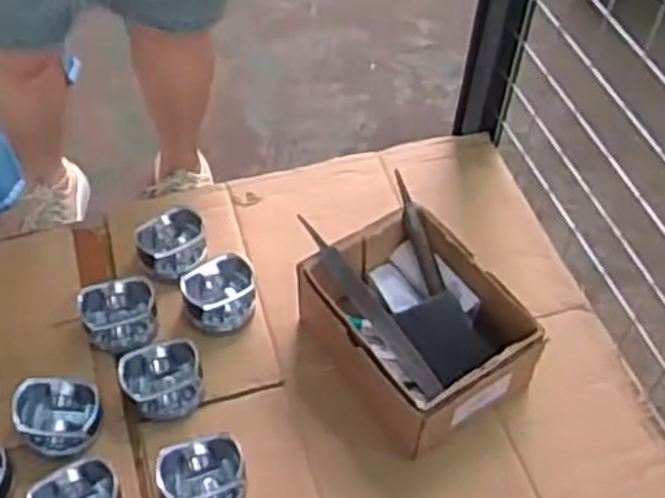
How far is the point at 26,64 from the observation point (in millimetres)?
899

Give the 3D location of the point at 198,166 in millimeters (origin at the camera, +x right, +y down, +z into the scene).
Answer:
(-193, -118, 1165)

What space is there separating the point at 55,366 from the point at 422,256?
38.7 cm

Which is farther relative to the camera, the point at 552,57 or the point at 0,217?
the point at 0,217

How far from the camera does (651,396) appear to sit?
2.653ft

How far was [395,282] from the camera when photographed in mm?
838

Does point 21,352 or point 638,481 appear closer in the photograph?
point 638,481

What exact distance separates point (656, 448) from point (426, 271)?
0.874 feet

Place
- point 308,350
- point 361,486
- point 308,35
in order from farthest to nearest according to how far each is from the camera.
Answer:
point 308,35, point 308,350, point 361,486

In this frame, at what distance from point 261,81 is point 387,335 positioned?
0.72 m

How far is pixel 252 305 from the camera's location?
859mm

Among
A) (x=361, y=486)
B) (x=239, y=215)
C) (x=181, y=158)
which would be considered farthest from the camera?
(x=181, y=158)

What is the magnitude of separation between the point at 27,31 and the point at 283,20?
779mm

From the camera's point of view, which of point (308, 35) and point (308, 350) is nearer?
point (308, 350)

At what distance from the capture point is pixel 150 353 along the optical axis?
0.79 meters

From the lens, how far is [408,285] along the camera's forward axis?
834 mm

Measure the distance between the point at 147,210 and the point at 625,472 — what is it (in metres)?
0.58

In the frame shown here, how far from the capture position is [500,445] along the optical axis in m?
0.77

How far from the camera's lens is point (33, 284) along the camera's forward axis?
885 millimetres

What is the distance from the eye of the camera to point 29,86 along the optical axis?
934 mm

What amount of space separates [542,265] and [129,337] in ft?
1.49

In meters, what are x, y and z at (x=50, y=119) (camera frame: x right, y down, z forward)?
(-0.352, -0.161, 1.003)

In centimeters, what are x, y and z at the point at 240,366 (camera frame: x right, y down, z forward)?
(-9.4, 12.0, 83.1)
